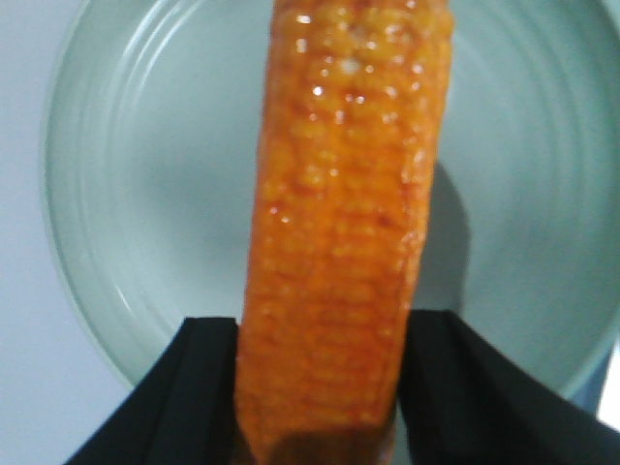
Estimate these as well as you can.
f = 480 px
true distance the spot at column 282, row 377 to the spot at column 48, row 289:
169 mm
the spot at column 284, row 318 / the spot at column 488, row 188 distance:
96 mm
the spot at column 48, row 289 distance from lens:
217 mm
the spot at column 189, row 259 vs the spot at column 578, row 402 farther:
the spot at column 189, row 259
